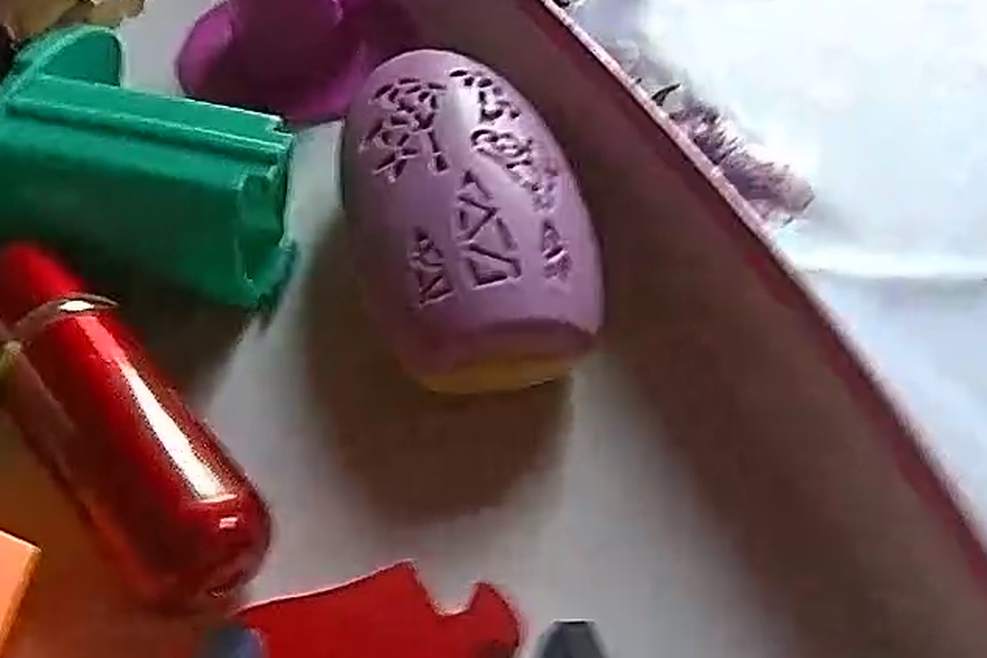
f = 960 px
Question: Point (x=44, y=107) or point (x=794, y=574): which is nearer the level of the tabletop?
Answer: point (x=794, y=574)

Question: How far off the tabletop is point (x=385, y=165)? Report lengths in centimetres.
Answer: 2.3 centimeters

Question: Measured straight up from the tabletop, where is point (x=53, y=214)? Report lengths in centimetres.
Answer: 2.0 centimeters

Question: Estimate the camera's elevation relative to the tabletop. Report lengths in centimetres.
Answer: 13.9 centimeters

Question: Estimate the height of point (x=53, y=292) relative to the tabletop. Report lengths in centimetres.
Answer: 1.9 centimeters

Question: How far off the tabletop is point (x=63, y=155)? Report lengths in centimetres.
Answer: 3.0 centimeters

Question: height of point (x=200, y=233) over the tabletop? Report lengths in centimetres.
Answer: 2.0 centimeters

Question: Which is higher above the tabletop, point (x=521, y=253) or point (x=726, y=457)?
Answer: point (x=521, y=253)

